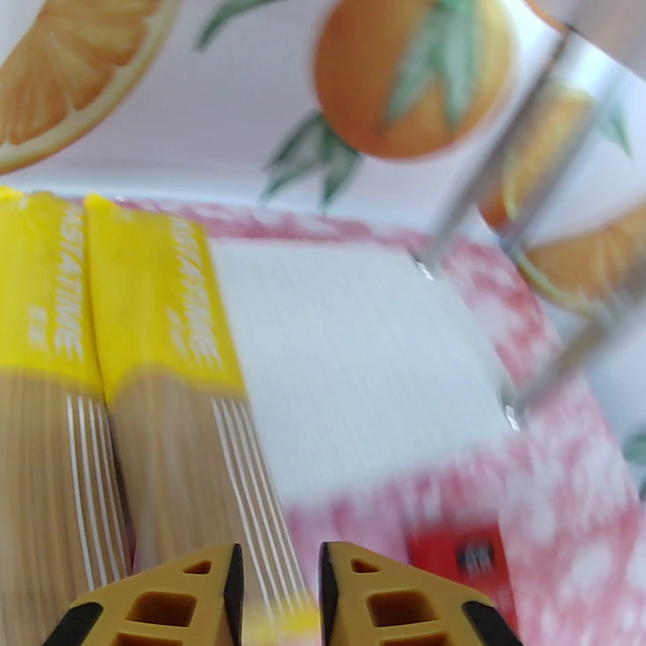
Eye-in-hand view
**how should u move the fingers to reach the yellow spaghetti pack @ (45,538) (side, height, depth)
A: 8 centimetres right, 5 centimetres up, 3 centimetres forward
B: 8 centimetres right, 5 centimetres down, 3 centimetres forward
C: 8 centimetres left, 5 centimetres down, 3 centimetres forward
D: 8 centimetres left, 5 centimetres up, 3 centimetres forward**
C

